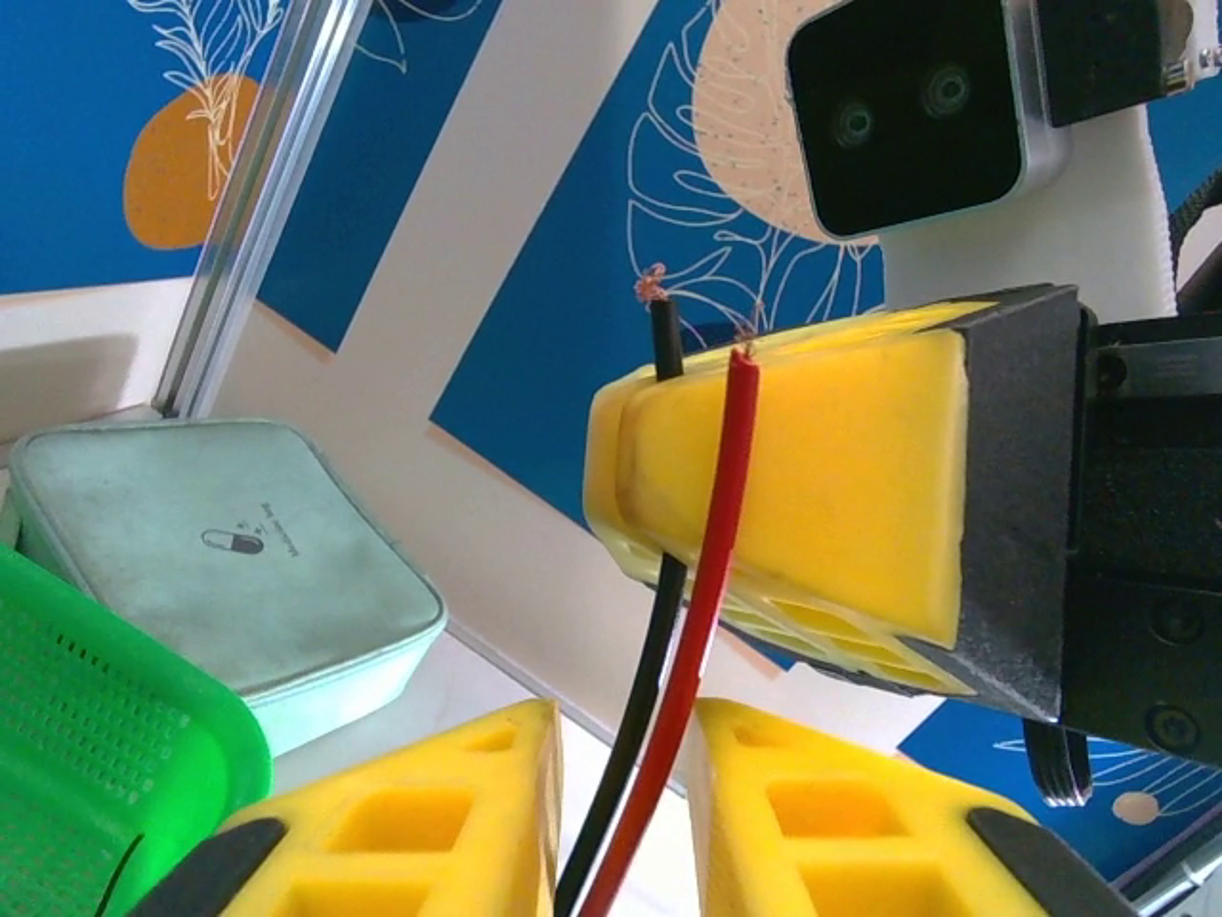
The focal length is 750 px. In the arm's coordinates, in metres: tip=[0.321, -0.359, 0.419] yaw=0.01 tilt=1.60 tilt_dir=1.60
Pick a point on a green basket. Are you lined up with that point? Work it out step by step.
Green basket: at (134, 753)
Where the gripper would land if lowered straight down: (624, 737)
Error right in the image ≈ -0.113 m
Error up in the image ≈ 0.233 m, ignoring height (the point only appears below the landing spot because of the viewpoint)
Image right, in the arm's axes = (cos(yaw), sin(yaw)) = (cos(0.01), sin(0.01)) = (1.000, 0.010)
Image up, in the arm's axes = (-sin(yaw), cos(yaw)) = (-0.010, 1.000)
Move = error right × image right + error up × image up = -0.113 × (1.000, 0.010) + 0.233 × (-0.010, 1.000) = (-0.115, 0.232) m
New position = tip + move = (0.321, -0.359) + (-0.115, 0.232) = (0.206, -0.127) m
Length of the move = √((-0.115)² + 0.232²) = 0.259 m
Lined up (within 0.02 m)? 0.259 ≥ 0.02, so no
